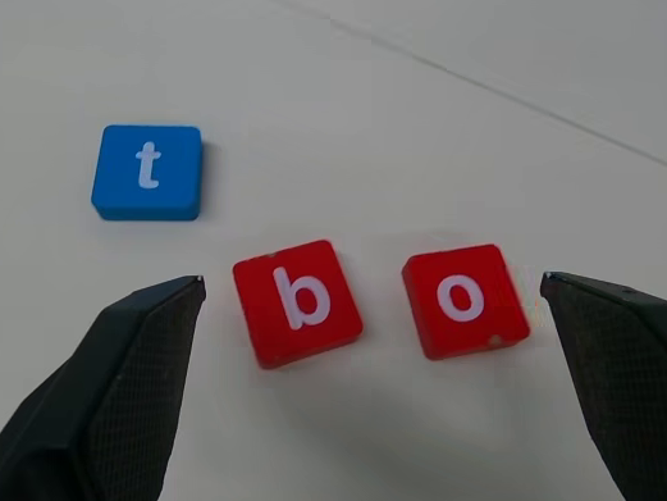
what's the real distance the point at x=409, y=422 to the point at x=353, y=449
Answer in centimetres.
1.8 centimetres
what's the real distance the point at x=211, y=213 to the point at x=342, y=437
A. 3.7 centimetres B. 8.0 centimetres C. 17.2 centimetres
B.
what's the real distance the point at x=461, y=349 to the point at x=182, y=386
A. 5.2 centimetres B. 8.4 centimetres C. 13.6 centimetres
B.
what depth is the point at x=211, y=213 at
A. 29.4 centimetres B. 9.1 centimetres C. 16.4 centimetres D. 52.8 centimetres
C.
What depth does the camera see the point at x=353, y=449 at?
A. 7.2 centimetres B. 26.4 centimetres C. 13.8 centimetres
C.
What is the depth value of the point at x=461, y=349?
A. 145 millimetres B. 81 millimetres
A.
